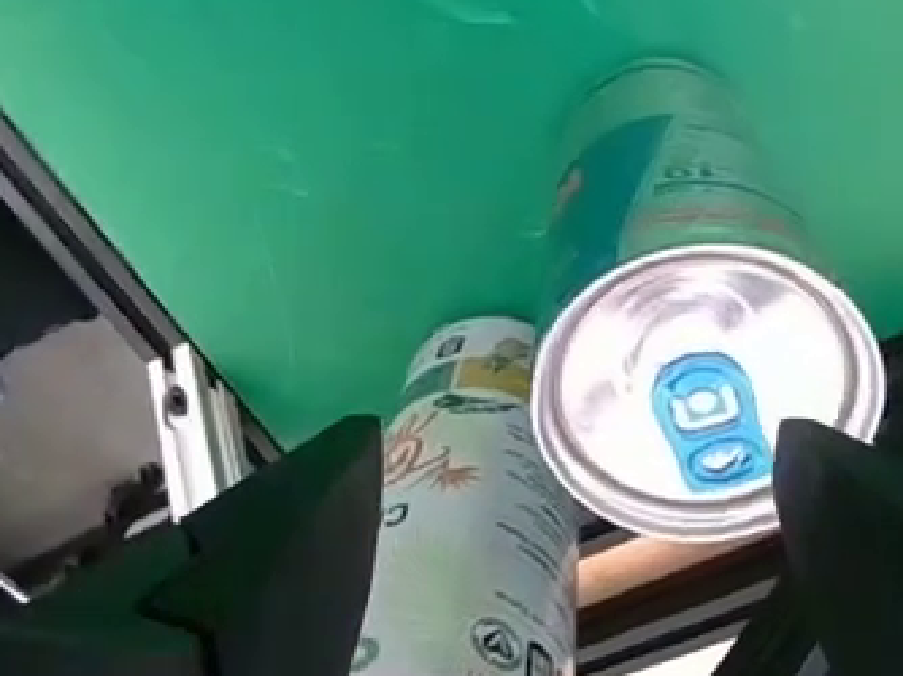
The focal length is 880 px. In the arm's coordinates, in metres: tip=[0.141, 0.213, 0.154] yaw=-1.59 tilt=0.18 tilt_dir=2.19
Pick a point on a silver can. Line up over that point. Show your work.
Silver can: at (706, 393)
Spot straight below the gripper: (598, 353)
Offset right in the image ≈ 0.016 m
Offset up in the image ≈ -0.005 m
Image right, in the arm's axes = (cos(yaw), sin(yaw)) = (cos(-1.59), sin(-1.59)) = (-0.019, -1.000)
Image up, in the arm's axes = (-sin(yaw), cos(yaw)) = (1.000, -0.019)
Move = offset right * image right + offset up * image up = 0.016 * (-0.019, -1.000) + (-0.005) * (1.000, -0.019) = (-0.005, -0.016) m
Target = tip + move = (0.141, 0.213) + (-0.005, -0.016) = (0.136, 0.197) m
Distance to move = sqrt((-0.005)^2 + (-0.016)^2) = 0.017 m
Already lined up (within 0.02 m)? 0.017 < 0.02, so yes
